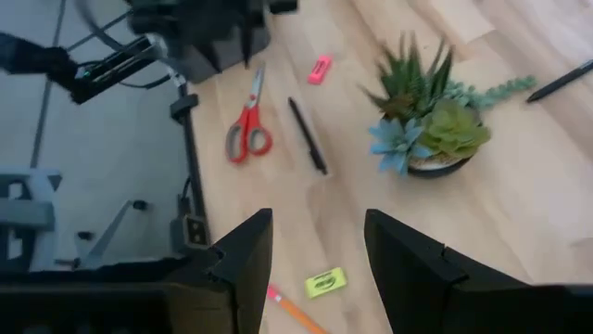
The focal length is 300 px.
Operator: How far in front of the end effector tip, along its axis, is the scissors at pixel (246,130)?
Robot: 36.8 cm
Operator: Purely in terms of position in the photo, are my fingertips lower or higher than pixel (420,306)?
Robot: Higher
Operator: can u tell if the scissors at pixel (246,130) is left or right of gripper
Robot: Left
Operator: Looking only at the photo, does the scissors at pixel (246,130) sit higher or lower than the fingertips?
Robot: Higher
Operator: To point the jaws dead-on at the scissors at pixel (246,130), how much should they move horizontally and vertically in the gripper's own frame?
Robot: Left: 8.7 cm, down: 5.4 cm
